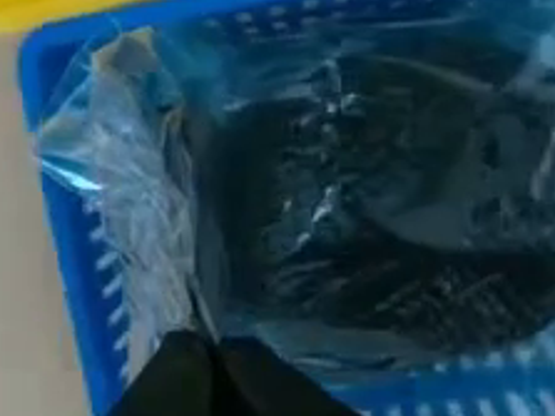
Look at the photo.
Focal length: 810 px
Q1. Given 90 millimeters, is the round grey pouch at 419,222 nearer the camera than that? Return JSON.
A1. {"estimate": false}

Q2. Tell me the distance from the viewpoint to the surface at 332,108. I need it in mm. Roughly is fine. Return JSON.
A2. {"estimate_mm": 178}

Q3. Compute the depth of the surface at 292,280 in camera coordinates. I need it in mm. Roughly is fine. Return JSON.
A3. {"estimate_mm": 180}

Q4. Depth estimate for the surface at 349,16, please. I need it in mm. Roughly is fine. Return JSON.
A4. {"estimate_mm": 177}

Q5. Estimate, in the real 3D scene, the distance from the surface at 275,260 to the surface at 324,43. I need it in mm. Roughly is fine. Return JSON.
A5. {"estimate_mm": 47}

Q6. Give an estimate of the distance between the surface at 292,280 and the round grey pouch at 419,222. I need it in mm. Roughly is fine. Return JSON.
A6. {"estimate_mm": 29}

